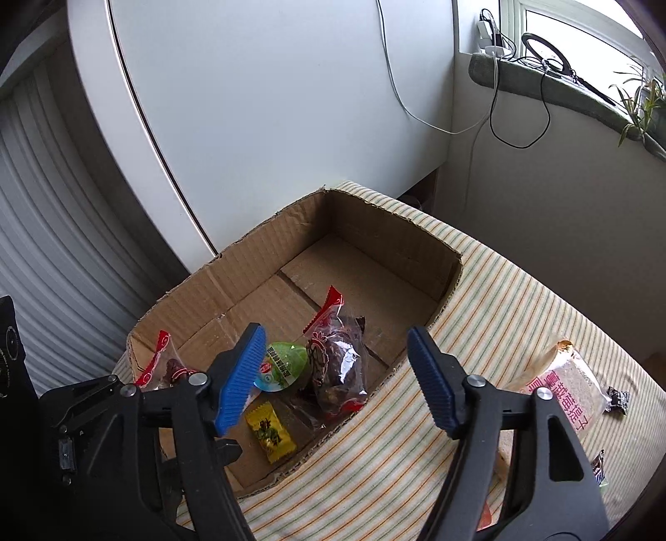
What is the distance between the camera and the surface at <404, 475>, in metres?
0.137 meters.
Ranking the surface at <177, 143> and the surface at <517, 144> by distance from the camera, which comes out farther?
The surface at <517, 144>.
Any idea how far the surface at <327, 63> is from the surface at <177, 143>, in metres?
0.208 meters.
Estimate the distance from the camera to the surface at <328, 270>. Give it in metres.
0.268 meters.
